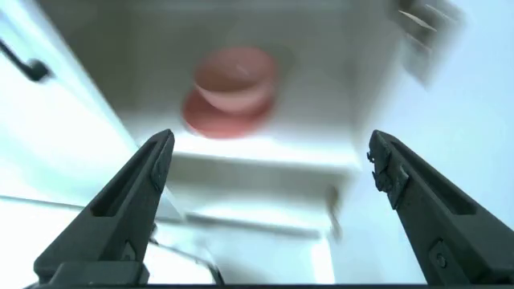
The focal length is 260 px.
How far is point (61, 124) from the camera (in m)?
0.381
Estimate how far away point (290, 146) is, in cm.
42.6
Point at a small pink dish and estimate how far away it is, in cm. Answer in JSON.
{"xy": [236, 73], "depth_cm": 49.9}
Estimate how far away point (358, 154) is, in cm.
39.6
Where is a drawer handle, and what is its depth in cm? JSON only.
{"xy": [34, 71], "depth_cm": 29.3}
